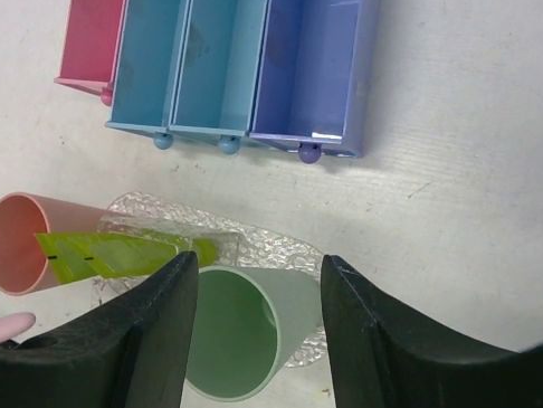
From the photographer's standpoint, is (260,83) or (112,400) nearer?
(112,400)

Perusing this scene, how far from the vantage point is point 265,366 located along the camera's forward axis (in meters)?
0.304

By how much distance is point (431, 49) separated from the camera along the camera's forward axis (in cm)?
36.2

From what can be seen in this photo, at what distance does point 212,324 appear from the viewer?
0.331m

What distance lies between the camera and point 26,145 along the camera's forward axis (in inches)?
22.02

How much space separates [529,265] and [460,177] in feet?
0.269

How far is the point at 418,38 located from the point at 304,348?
283 mm

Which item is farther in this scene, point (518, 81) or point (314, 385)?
point (314, 385)

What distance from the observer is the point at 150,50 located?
1.429 feet

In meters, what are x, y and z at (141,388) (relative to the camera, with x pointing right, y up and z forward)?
(-0.024, -0.034, 0.081)

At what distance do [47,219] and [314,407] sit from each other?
0.918ft

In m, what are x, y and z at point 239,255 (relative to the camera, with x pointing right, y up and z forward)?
(-0.031, -0.050, 0.425)

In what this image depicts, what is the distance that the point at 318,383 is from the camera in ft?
1.276

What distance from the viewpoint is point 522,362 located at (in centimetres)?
4.0

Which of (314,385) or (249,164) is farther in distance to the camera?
(249,164)

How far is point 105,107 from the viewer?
19.89 inches

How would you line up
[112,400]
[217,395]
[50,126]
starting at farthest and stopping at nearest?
[50,126] > [217,395] > [112,400]

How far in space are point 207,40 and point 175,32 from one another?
0.083m

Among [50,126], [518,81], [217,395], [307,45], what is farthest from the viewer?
[50,126]

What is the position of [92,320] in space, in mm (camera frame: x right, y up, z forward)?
(-36, -23, 86)

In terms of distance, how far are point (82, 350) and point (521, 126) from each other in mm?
353

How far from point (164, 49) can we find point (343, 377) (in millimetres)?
420

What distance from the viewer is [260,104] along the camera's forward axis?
13.73 inches
